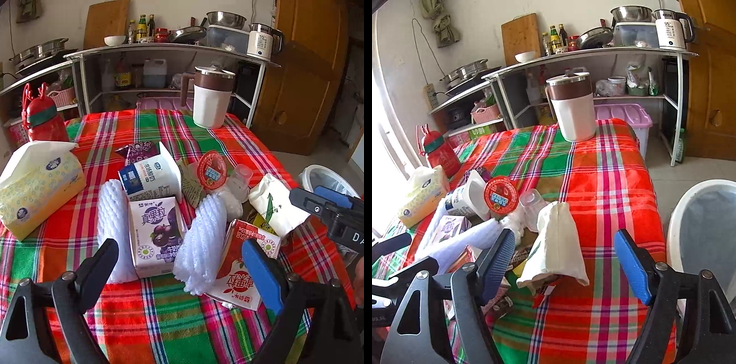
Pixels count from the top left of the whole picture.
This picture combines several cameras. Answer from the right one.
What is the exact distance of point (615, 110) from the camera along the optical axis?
0.943 meters

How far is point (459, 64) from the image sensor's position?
1141 mm

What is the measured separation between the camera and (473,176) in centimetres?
23.0

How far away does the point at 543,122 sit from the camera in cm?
130.5

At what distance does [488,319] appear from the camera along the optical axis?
124 mm

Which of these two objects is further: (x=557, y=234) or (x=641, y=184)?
(x=641, y=184)

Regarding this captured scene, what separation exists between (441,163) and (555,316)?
1.305 ft

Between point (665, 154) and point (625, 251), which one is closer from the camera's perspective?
point (625, 251)

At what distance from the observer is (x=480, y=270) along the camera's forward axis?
72mm

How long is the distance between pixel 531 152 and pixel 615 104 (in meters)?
0.945

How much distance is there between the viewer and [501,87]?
2.872 ft

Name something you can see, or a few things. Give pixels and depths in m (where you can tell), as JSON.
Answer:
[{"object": "red lid", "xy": [501, 195], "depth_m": 0.204}, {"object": "lined white bin", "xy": [673, 224], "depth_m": 0.153}, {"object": "wooden door", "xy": [726, 84]}, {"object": "white paper bag", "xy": [556, 241], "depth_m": 0.126}]

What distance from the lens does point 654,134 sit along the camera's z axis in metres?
1.174

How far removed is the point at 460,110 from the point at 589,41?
3.420 ft

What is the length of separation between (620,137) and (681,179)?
791 mm

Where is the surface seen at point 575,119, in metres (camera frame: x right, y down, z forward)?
(0.040, -0.119, 0.311)

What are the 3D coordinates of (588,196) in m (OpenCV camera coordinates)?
(0.046, 0.019, 0.224)
